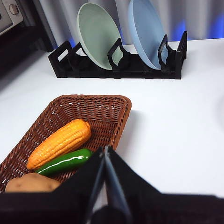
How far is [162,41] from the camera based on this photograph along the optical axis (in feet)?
1.909

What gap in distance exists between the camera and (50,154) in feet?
1.256

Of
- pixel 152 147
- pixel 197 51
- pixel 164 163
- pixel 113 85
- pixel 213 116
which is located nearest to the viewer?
pixel 164 163

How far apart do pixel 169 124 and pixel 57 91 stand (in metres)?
0.369

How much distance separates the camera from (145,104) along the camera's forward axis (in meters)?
0.519

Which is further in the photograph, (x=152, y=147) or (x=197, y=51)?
(x=197, y=51)

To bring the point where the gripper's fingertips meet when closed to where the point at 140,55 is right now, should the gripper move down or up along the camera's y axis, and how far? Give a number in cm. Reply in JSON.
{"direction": "up", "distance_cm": 16.8}

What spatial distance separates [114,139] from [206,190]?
16.0 cm

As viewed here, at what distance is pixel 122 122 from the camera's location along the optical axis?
0.390 meters

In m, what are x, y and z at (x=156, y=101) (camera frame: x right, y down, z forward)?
(0.110, -0.027, 0.520)

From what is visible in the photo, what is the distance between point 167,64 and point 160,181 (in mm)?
345

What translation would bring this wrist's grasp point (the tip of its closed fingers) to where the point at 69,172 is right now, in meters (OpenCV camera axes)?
(-0.075, 0.082, 0.262)

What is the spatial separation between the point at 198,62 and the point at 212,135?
0.278 m

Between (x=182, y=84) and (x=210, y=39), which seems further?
(x=210, y=39)

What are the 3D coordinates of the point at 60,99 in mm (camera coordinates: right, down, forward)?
(-123, -30, 493)

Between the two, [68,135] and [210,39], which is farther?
[210,39]

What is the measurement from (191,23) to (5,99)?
2.179 ft

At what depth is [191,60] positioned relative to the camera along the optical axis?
0.627 m

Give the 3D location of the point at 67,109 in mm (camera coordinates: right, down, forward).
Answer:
(-106, -7, 498)

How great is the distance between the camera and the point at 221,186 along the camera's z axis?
33.0cm

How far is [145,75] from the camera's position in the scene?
0.599 meters

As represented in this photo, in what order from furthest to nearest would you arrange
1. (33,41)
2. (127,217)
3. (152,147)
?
1. (33,41)
2. (152,147)
3. (127,217)

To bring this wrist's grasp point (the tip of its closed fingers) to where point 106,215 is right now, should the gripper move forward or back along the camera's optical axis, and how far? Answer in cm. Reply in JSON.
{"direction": "back", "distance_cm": 1.8}

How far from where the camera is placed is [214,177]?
343 mm

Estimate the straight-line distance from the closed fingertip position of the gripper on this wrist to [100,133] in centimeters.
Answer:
32.9

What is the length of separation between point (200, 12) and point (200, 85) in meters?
0.291

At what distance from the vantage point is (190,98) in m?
0.503
